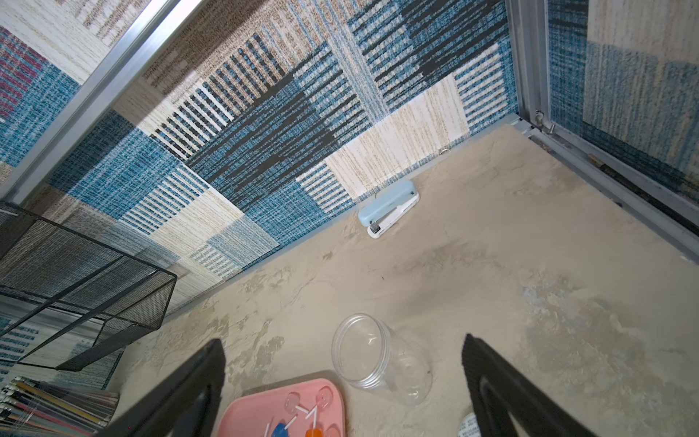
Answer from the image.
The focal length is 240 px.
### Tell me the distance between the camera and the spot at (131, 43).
~0.286 metres

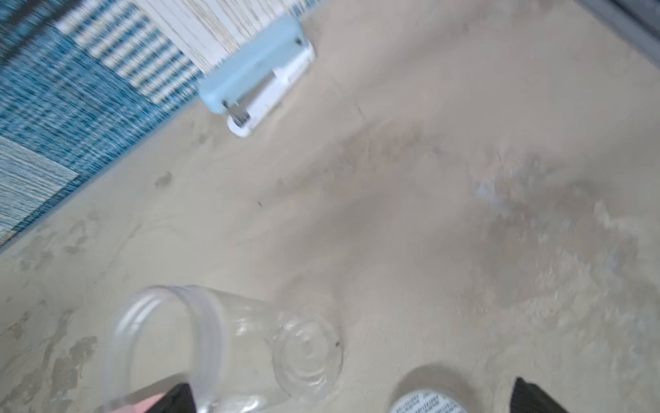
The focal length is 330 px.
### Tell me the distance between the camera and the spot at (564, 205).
~0.182 metres

